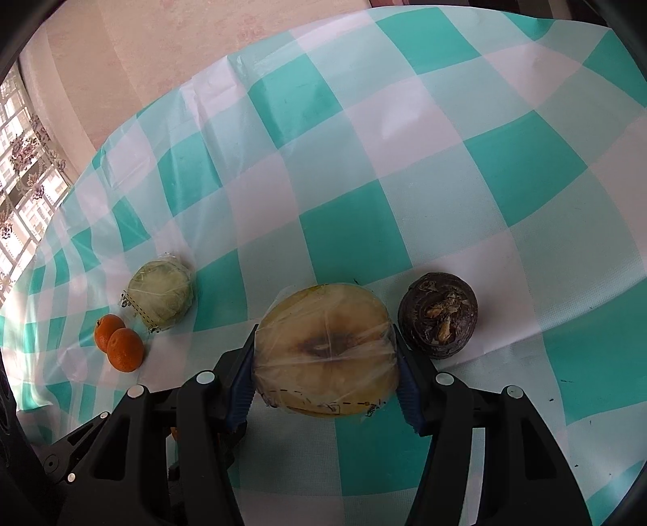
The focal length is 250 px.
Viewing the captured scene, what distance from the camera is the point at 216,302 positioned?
18.2 cm

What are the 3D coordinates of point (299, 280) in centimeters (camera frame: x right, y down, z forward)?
(-1.6, 0.8, 15.7)

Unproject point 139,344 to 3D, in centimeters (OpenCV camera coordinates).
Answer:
(-16.8, 6.9, 17.0)

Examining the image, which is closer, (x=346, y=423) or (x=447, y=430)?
(x=447, y=430)

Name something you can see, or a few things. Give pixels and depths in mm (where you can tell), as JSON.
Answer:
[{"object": "pinkish wall", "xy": [194, 48]}, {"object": "barred window", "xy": [24, 161]}, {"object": "table", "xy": [404, 134], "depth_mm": 132}, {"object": "wrapped yellow fruit", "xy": [325, 350], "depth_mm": 93}]

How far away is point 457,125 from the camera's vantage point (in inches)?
4.53

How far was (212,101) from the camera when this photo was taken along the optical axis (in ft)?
0.505

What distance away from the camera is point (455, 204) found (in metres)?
0.118

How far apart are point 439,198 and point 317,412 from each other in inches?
4.70

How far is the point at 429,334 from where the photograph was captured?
0.100 m

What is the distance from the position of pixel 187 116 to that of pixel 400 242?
0.198 m

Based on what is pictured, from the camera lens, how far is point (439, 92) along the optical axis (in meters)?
0.116

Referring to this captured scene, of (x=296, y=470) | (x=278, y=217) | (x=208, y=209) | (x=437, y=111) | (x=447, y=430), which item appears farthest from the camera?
(x=208, y=209)

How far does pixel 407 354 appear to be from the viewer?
91 mm

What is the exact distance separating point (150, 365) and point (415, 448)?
8.37 inches

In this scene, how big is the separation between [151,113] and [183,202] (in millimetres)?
98

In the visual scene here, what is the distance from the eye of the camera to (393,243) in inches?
5.32

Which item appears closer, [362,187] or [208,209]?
[362,187]
